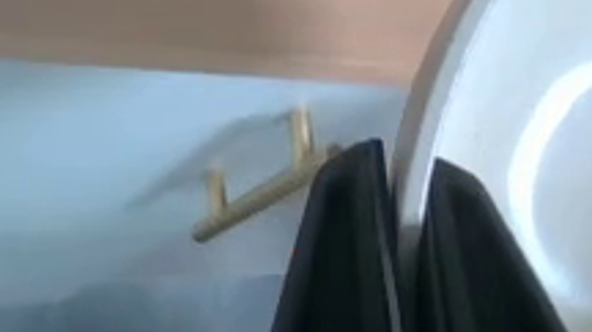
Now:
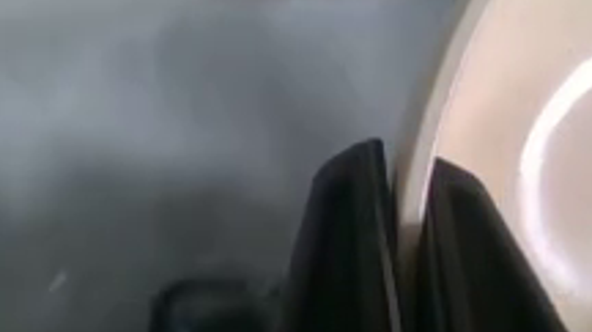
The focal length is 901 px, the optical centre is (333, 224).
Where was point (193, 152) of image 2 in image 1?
out of view
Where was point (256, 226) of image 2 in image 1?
out of view
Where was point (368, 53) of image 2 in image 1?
[224, 317]
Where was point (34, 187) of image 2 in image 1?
out of view
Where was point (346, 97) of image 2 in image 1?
out of view
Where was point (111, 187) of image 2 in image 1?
out of view
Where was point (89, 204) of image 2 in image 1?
out of view
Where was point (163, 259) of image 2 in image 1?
out of view
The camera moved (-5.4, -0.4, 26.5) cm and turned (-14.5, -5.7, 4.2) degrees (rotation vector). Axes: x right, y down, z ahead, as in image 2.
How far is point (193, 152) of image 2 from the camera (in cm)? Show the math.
Match in image 1: out of view, so can't triangulate
Depth by eye ≈ 72.5 cm
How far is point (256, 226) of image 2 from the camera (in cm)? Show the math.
Match in image 1: out of view, so can't triangulate
Depth by eye ≈ 75.1 cm
